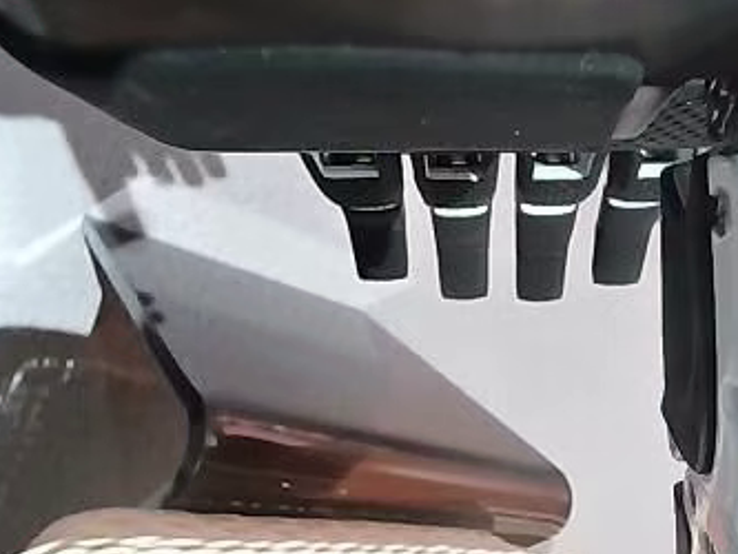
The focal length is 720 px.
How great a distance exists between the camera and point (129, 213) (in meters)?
0.68

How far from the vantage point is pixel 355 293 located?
2.649ft

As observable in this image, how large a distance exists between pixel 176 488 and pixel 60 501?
0.39m

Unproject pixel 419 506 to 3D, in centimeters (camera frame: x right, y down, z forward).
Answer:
(2.9, 13.7, 42.2)

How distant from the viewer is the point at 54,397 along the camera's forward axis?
26.30 inches

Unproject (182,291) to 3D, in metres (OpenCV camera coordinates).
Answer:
(-0.131, 0.012, 0.562)

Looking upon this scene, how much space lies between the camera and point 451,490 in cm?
43.6

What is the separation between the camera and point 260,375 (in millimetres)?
443

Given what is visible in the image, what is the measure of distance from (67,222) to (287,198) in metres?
0.19

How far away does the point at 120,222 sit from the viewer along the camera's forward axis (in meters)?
0.68

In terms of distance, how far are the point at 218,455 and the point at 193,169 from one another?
404 millimetres

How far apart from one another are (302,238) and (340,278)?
0.06 metres

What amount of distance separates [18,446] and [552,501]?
1.466 ft

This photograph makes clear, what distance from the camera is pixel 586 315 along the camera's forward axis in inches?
39.55

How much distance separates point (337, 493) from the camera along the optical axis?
15.26 inches

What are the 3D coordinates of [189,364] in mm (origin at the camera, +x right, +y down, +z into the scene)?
(-94, 48, 413)

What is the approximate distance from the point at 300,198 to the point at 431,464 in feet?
1.29

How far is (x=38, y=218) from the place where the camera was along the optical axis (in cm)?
64.7

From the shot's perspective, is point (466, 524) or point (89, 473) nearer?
point (466, 524)
